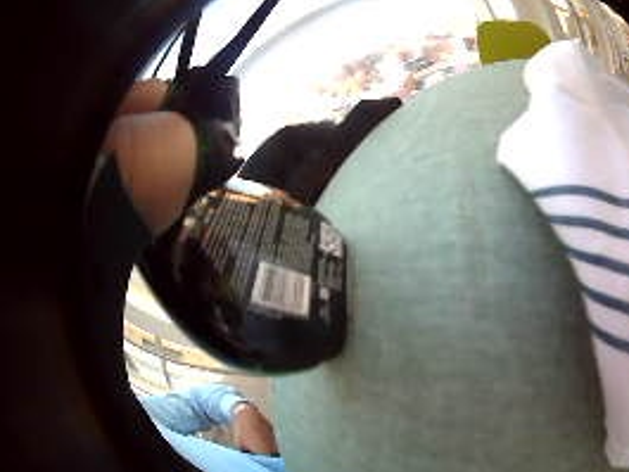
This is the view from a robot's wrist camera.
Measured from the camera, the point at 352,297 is 137 millimeters away.
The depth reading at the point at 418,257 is 103 millimeters.
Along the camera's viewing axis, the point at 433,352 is 68 millimeters out.
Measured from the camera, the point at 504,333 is 44 millimeters away.
